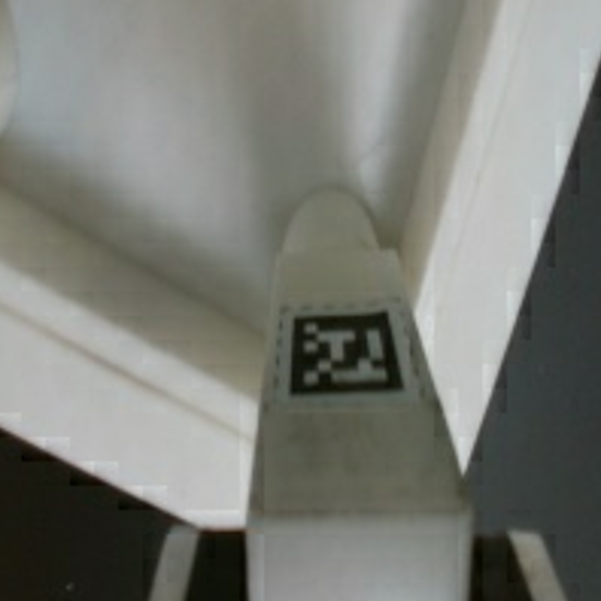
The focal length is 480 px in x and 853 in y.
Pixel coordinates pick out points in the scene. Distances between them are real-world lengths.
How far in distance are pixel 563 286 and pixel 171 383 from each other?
0.129 metres

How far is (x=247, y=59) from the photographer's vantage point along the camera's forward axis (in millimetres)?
143

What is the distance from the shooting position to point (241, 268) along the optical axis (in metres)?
0.156

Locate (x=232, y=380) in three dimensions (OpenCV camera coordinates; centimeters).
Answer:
(-2.0, 1.3, 14.0)

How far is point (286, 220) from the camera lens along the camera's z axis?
15.3 centimetres

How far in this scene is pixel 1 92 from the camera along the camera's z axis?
13.9cm

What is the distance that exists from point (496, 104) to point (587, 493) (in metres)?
0.108

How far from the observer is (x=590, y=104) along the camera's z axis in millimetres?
148

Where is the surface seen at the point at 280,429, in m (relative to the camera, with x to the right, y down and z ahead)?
(-0.003, 0.011, 0.074)

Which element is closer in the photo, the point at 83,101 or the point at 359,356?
the point at 359,356

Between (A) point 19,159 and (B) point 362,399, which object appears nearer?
(B) point 362,399

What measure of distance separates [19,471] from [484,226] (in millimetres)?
163

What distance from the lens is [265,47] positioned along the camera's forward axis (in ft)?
0.467

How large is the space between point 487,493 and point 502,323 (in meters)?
0.060

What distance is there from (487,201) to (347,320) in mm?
52

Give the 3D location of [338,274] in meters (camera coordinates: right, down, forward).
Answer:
(0.009, -0.003, 0.113)

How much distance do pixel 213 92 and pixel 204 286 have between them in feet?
0.115

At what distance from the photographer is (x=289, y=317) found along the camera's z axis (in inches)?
3.76

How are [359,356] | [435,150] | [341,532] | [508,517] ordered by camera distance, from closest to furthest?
1. [341,532]
2. [359,356]
3. [435,150]
4. [508,517]

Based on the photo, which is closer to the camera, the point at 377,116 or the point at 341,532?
the point at 341,532

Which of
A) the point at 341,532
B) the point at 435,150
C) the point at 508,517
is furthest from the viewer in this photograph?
the point at 508,517

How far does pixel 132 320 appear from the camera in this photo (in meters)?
0.138

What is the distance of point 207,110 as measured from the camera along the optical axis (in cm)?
14.6
